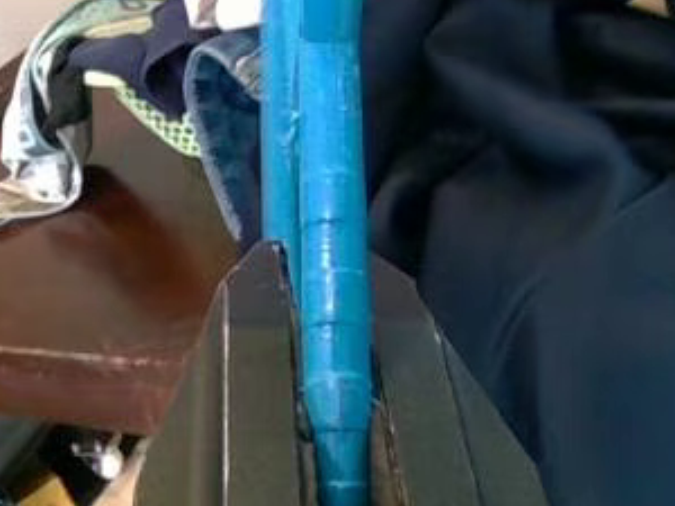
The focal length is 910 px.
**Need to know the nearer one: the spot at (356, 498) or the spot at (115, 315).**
The spot at (356, 498)

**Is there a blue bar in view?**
Yes

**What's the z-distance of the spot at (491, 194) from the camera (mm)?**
About 267 millimetres

